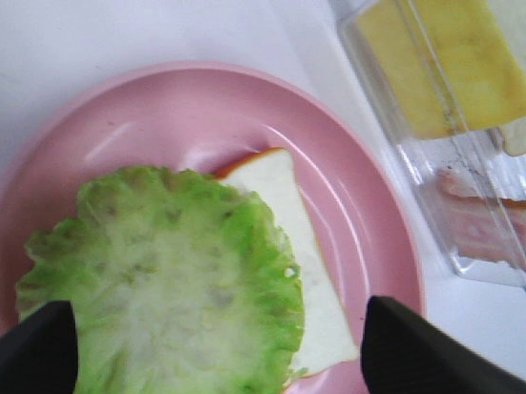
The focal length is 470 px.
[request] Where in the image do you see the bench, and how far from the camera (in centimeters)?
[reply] Not in frame
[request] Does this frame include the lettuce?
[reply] Yes
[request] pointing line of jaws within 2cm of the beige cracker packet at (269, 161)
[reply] Can't see any beige cracker packet
